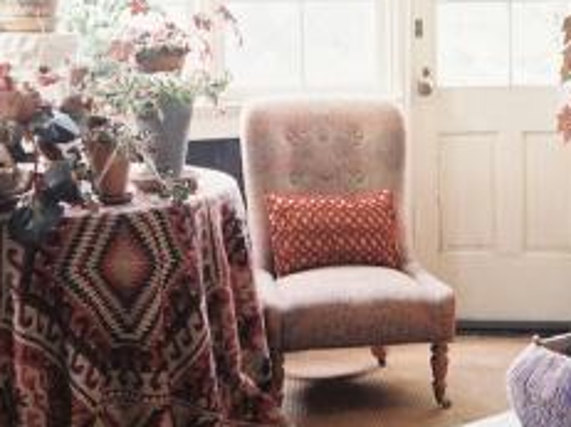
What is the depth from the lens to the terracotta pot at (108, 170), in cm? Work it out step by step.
Edges: (105, 135), (114, 204)
Real span across the line of sight: about 20.2 cm
Span in the image = sqrt((114 - 105)^2 + (204 - 135)^2) = 70 px
Focal length: about 1100 px
Distance from the camera = focal length * real span / span in the image = 1100 * 20.2 / 70 = 317.4 cm
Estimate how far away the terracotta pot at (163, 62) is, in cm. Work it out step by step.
Edges: (135, 61), (186, 60)
Real span across the line of sight: about 15.6 cm
Span in the image = sqrt((186 - 135)^2 + (61 - 60)^2) = 51 px
Distance from the camera = focal length * real span / span in the image = 1100 * 15.6 / 51 = 336.5 cm
